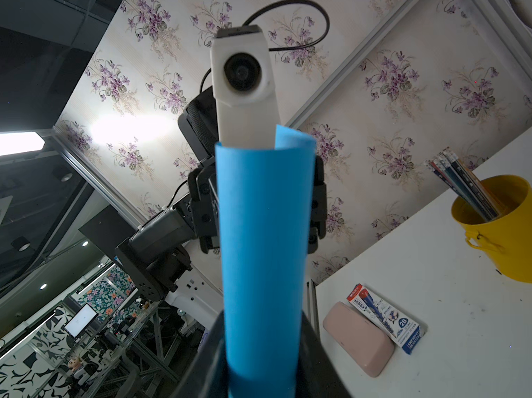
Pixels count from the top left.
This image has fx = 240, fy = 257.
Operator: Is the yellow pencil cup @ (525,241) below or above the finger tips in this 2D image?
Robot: Above.
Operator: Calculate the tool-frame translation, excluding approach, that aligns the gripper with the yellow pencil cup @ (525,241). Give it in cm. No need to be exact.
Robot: Right: 35 cm, down: 11 cm.
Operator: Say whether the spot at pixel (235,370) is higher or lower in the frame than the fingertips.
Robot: Lower.
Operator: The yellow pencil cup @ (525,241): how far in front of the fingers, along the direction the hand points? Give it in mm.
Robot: 187 mm.
